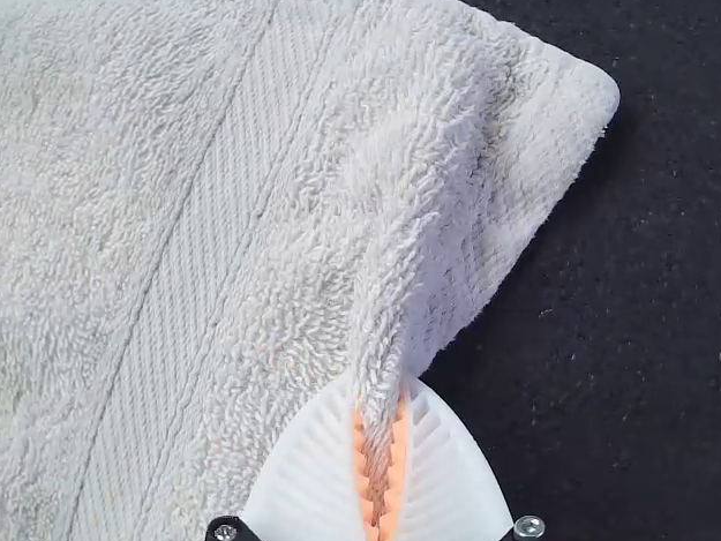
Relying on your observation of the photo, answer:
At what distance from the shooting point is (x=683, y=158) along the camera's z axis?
0.419 feet

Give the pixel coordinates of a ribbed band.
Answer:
(203, 260)

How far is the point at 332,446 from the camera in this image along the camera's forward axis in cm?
11.5

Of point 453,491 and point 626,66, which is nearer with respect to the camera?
point 453,491

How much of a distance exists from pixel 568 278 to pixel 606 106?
40mm

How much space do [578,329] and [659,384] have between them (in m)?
0.022

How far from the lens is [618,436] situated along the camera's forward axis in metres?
0.115

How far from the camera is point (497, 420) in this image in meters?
0.120

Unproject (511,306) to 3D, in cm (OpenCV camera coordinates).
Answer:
(3.0, 0.7, 12.5)

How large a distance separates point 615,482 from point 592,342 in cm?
3.0

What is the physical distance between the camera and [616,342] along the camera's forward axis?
12.0 cm

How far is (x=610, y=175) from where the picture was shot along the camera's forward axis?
0.129m

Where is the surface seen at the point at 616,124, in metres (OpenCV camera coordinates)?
(0.059, -0.034, 0.132)

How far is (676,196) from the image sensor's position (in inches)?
4.95

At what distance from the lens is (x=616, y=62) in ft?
0.446

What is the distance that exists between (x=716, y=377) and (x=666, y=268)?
2.7 cm
